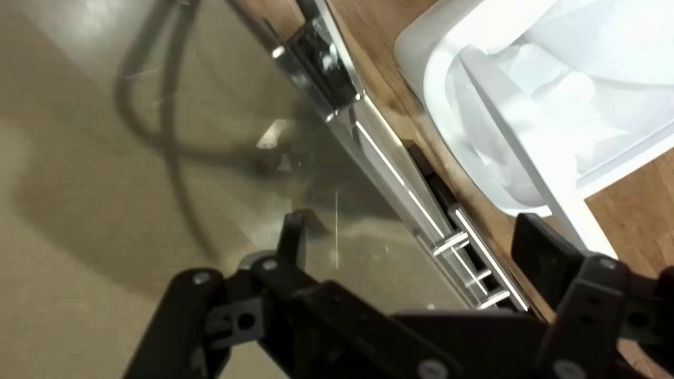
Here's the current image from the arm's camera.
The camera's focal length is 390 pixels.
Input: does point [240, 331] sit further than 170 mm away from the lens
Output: Nope.
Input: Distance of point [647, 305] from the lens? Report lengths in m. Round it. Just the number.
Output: 0.11
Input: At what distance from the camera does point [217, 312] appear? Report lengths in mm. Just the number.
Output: 106
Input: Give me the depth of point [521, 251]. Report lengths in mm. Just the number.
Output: 155
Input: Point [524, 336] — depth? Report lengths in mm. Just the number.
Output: 90
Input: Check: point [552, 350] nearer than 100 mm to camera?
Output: Yep.
